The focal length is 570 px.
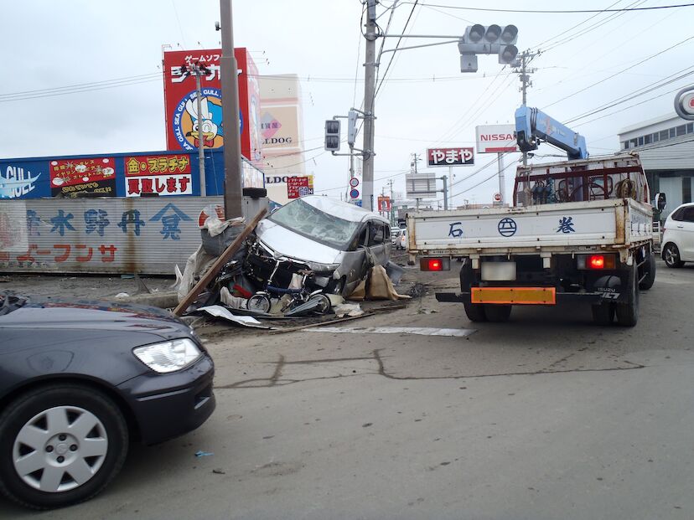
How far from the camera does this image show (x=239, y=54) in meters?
32.7

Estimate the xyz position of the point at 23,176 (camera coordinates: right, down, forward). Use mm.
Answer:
(-11174, -2891, 19531)

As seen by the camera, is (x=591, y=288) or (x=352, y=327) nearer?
(x=591, y=288)

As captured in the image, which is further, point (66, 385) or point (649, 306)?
point (649, 306)

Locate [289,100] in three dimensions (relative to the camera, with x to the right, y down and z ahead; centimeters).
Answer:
(-635, -1771, 6266)

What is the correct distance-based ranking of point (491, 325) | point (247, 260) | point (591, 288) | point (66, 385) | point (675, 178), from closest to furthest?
point (66, 385) < point (591, 288) < point (491, 325) < point (247, 260) < point (675, 178)

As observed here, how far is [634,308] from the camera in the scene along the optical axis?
7.54 meters

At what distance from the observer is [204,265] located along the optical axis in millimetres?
11086

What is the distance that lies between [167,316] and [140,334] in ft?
2.16

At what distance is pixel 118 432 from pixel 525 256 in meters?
5.36

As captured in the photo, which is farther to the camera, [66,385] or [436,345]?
[436,345]

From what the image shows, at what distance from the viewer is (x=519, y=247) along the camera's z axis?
22.4 feet

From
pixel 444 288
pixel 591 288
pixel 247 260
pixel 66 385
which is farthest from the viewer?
pixel 444 288

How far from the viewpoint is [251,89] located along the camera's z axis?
3394 centimetres

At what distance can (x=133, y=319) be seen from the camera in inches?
149

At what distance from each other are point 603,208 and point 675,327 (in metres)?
2.57

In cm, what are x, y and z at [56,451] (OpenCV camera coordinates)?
(-160, 106, 312)

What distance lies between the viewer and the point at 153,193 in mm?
19109

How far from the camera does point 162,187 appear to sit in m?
20.0

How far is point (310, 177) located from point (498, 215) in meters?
44.7

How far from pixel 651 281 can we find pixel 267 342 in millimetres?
7793

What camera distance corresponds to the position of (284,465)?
146 inches

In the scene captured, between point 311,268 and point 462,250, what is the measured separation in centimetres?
364
